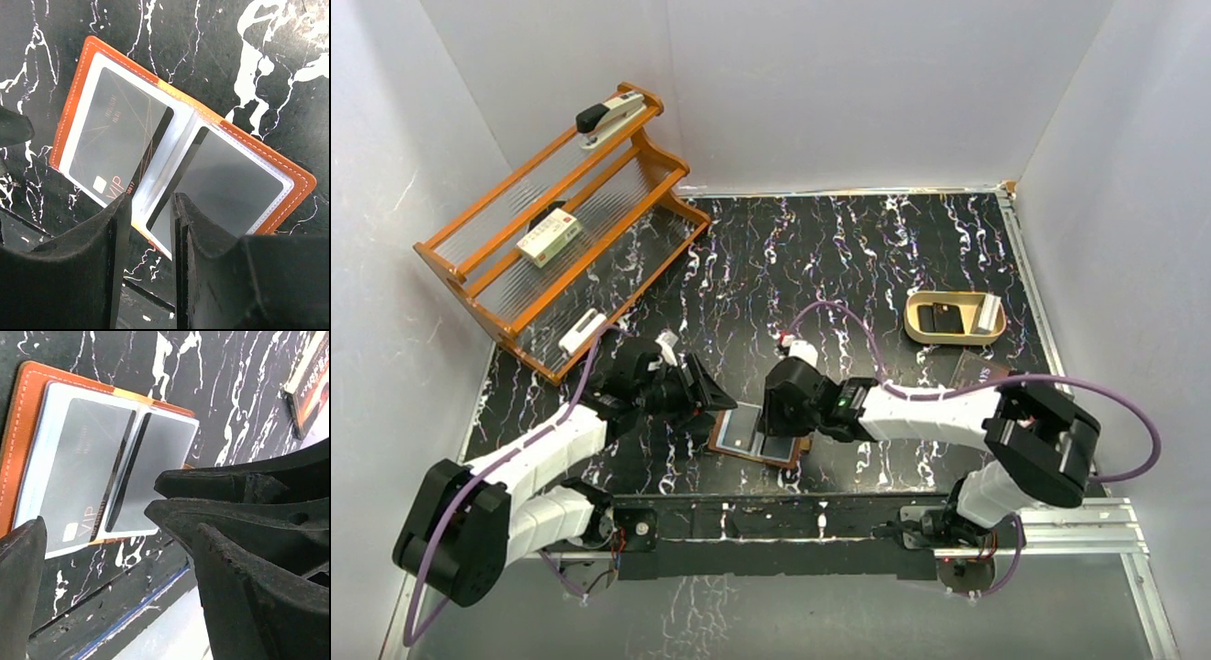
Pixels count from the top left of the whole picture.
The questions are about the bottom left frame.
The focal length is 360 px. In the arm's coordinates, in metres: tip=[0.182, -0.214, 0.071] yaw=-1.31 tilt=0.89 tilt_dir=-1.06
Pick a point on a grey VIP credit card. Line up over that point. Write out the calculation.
Grey VIP credit card: at (78, 451)
Spot straight below the gripper: (44, 480)
Error right in the picture ≈ 0.021 m
Error up in the picture ≈ 0.006 m
Picture right, in the arm's axes = (cos(yaw), sin(yaw)) = (cos(-1.31), sin(-1.31)) = (0.258, -0.966)
Picture up, in the arm's axes = (-sin(yaw), cos(yaw)) = (0.966, 0.258)
Move = error right · picture right + error up · picture up = 0.021 · (0.258, -0.966) + 0.006 · (0.966, 0.258) = (0.011, -0.019) m
Target = tip + move = (0.182, -0.214) + (0.011, -0.019) = (0.193, -0.233) m
Distance to move = √(0.011² + (-0.019)²) = 0.022 m
Lined up before the move (within 0.02 m)? 0.022 ≥ 0.02, so no
